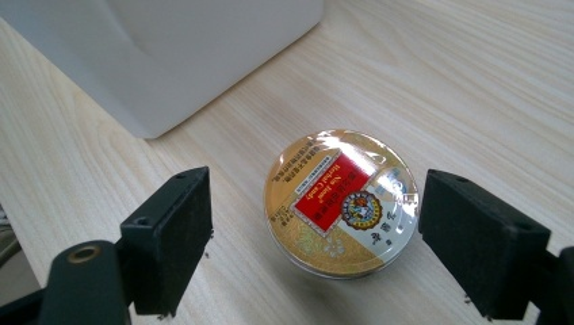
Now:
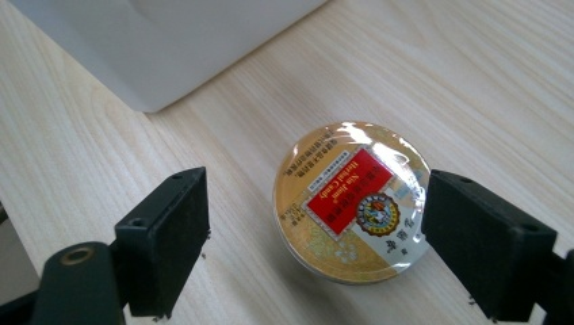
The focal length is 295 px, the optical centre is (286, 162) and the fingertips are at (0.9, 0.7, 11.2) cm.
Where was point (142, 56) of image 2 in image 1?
[142, 85]
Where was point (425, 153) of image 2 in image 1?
[405, 156]
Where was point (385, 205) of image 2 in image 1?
[367, 201]
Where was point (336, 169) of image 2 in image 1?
[320, 173]
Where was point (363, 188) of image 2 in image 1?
[346, 188]
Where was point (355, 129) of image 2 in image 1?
[335, 136]
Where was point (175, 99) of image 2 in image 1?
[173, 126]
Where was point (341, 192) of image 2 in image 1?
[326, 192]
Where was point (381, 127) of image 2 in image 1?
[359, 133]
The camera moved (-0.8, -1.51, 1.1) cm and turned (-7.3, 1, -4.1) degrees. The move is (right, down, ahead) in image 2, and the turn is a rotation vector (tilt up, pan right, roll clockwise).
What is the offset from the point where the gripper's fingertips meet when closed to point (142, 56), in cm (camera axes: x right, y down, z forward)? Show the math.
Match in image 1: (142, 85)
Lens distortion: small
Corrected for the turn = (142, 85) rotated by (7.3, -1, 4.1) degrees = (136, 31)
Parallax in y = 31 - 56 = -25 px
Pixels from centre = 31 - 162 = -131 px
Depth = (focal length * move down - pixels from centre * move ahead) / parallax = (295 * (-1.51) - (-131) * 1.1) / (-25) = (-445.45 - (-144.1)) / (-25) = -301.35 / (-25) = 12.1 cm
Right of the camera = (x - centre x) * depth / focal length = (142 - 286) * 12.1 / 295 = -5.9 cm
Down from the camera = (y - centre y) * depth / focal length = (56 - 162) * 12.1 / 295 = -4.3 cm
Offset = (right, down, depth) - fingertips = (-5.9, -4.3, 12.1) - (0.9, 0.7, 11.2) = (-6.8, -5.0, 0.9) cm
Between the fingers? no
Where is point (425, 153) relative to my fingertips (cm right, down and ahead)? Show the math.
Match in image 1: (405, 156)
Lens distortion: small
Corrected for the turn = (405, 156) rotated by (7.3, -1, 4.1) degrees = (402, 127)
Parallax in y = 127 - 153 = -26 px
Pixels from centre = 127 - 162 = -35 px
Depth = (focal length * move down - pixels from centre * move ahead) / parallax = (295 * (-1.51) - (-35) * 1.1) / (-26) = (-445.45 - (-38.5)) / (-26) = -406.95 / (-26) = 15.7 cm
Right of the camera = (x - centre x) * depth / focal length = (425 - 286) * 15.7 / 295 = 7.4 cm
Down from the camera = (y - centre y) * depth / focal length = (153 - 162) * 15.7 / 295 = -0.5 cm
Offset = (right, down, depth) - fingertips = (7.4, -0.5, 15.7) - (0.9, 0.7, 11.2) = (6.5, -1.2, 4.5) cm
Between the fingers? no
